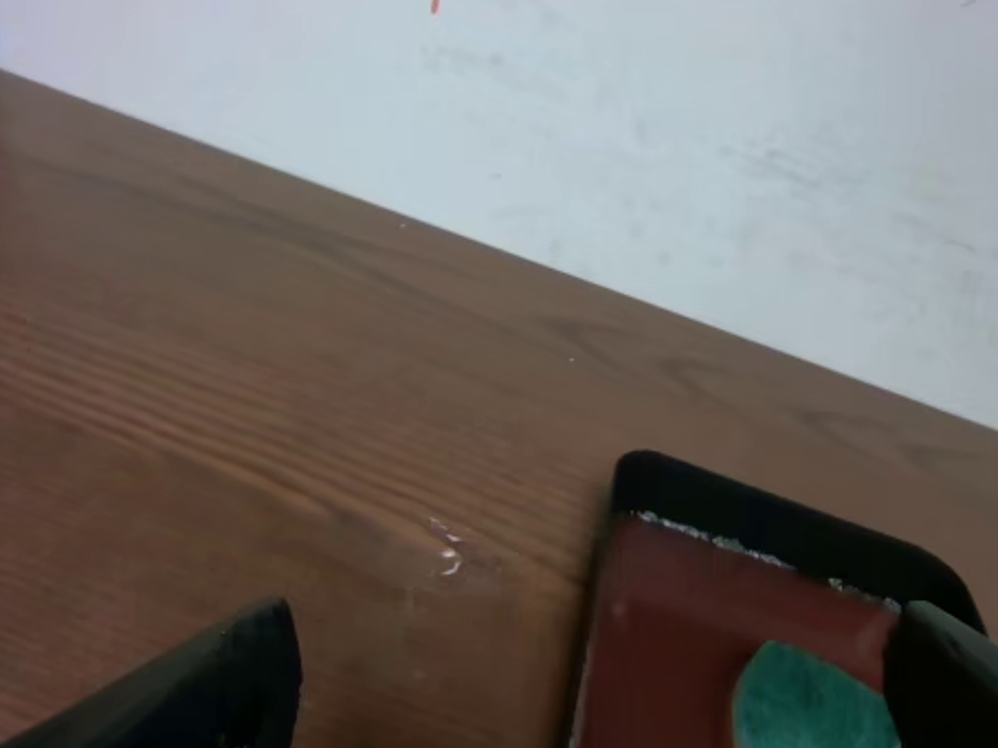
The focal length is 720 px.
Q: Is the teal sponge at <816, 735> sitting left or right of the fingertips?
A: It's right for the teal sponge at <816, 735>.
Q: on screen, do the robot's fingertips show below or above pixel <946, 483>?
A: In the 2D image, the robot's fingertips are below pixel <946, 483>.
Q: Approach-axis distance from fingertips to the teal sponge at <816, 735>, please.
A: 108 millimetres.
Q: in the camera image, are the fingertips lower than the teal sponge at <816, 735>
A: No.
